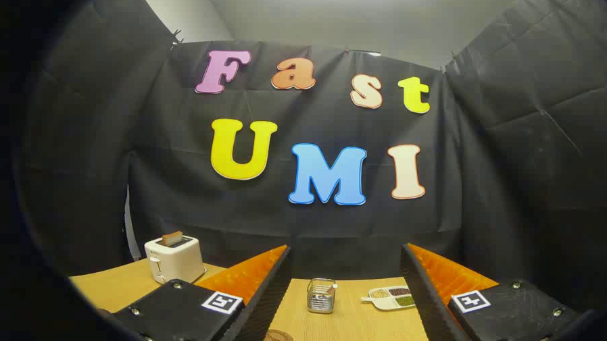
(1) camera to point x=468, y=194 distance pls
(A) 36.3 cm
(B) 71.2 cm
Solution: (B) 71.2 cm
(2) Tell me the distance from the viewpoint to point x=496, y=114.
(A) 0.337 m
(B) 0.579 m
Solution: (B) 0.579 m
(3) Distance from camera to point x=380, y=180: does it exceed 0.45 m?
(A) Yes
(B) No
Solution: (A) Yes
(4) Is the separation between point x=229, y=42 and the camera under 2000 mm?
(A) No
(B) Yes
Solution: (B) Yes
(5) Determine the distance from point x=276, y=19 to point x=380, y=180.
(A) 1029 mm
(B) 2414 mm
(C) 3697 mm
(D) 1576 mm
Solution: (B) 2414 mm
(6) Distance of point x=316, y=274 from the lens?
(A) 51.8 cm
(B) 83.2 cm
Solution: (B) 83.2 cm
